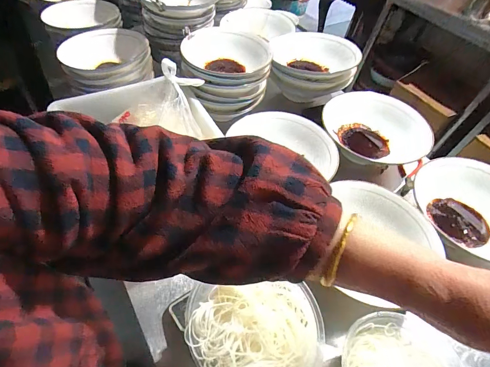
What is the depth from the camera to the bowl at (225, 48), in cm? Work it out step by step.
Edge pixels: (179, 48), (270, 65)
Physical size parallel to the image plane ≈ 22.9 cm
Size in the image = √((270 - 179)² + (65 - 48)²) = 93 px
Focal length ≈ 310 px
Distance from the camera = focal length · physical size / size in the image = 310 · 22.9 / 93 = 76.3 cm
